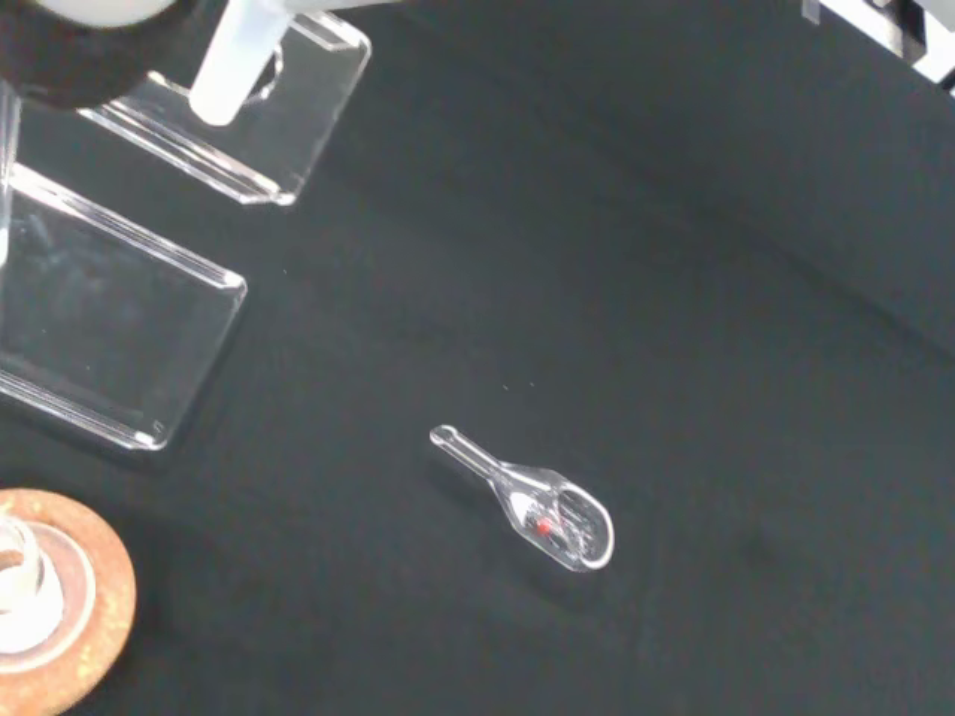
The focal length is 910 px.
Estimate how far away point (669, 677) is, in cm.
46.4
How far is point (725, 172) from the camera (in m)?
0.665
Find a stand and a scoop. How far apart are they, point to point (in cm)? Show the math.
Stand: pixel (142, 321), depth ≈ 41.1 cm
Scoop: pixel (540, 510), depth ≈ 45.9 cm
Gap across the image ≈ 20.5 cm
Depth gap = 45.9 - 41.1 = 4.8 cm
Total distance = √(gap across the image² + depth gap²) = √(20.5² + 4.8²) = 21.1 cm
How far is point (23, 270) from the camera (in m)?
0.396
